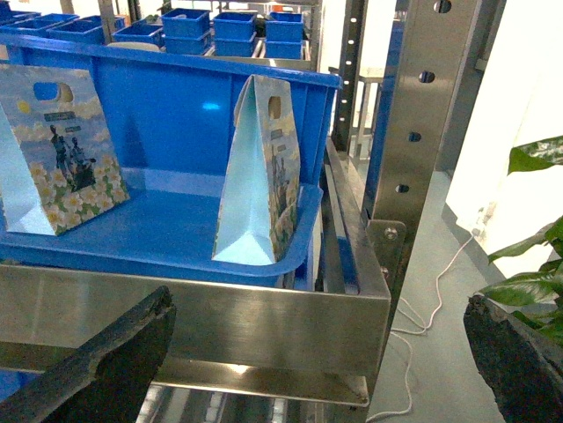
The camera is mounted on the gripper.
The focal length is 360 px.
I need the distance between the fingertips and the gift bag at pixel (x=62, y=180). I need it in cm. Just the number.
34.2
